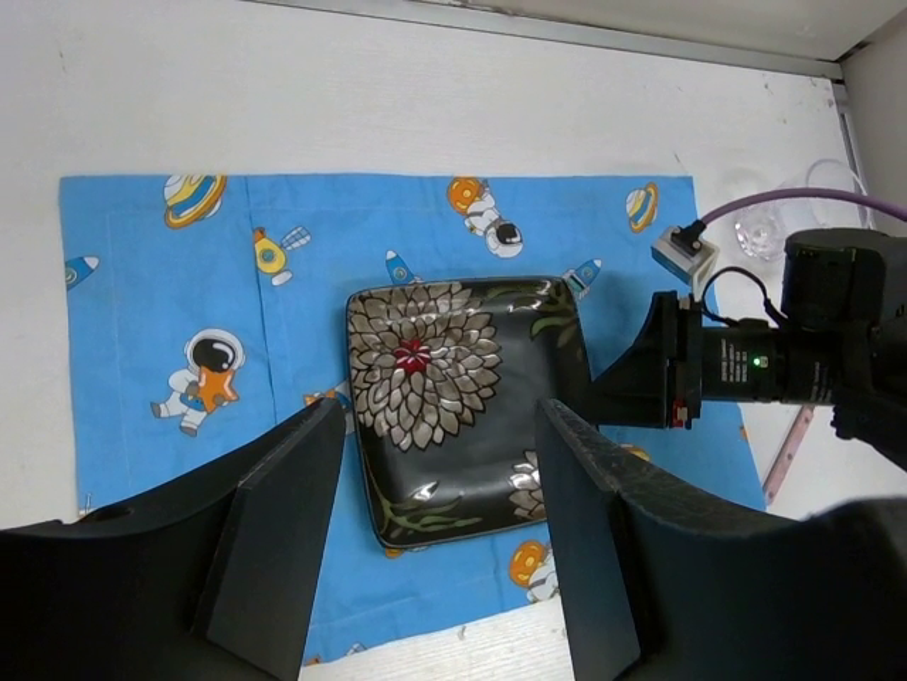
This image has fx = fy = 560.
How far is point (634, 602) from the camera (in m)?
0.068
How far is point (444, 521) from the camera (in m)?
0.411
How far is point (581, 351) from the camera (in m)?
0.468
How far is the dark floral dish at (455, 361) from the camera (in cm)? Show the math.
Actual size ~ 19.3 cm
Edge pixels: (455, 283), (491, 530)
Apparent size = sqrt((491 - 455)**2 + (530 - 283)**2) = 250 px
Depth = focal length * actual size / apparent size = 560 * 19.3 / 250 = 43.2 cm
